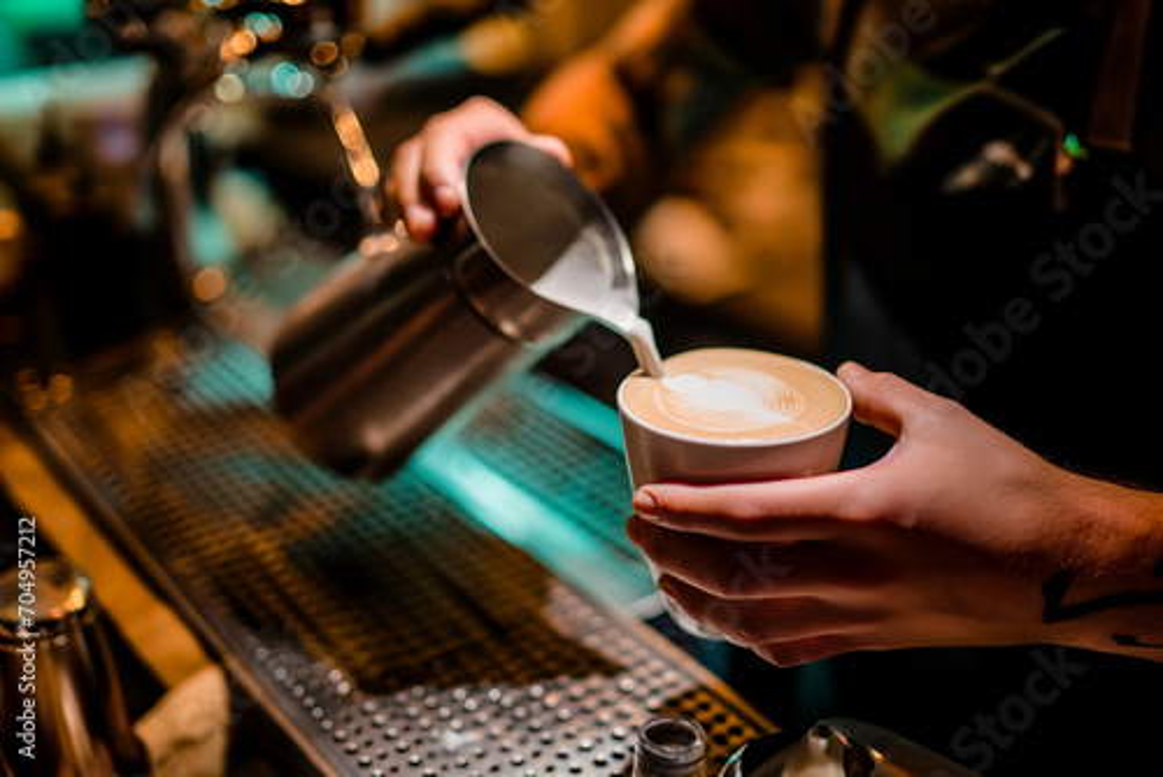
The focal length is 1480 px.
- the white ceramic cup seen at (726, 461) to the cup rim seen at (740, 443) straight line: 1.0cm
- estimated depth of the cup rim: 56.3cm
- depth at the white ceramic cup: 56.7cm
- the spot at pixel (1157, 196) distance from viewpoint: 72.7cm
